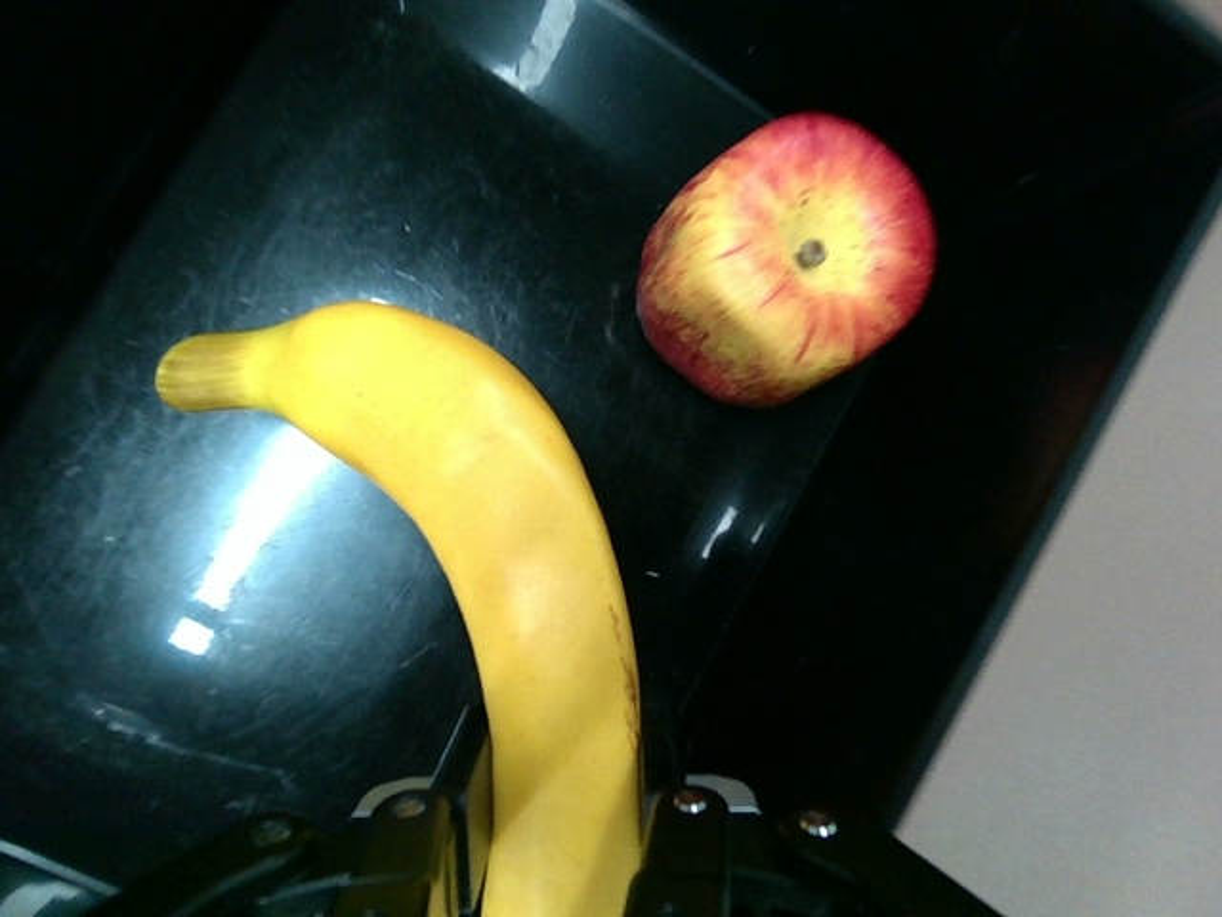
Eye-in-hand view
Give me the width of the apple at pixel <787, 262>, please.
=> 7.6 cm
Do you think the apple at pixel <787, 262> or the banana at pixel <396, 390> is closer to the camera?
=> The banana
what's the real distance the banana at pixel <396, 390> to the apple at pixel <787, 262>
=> 9.3 cm
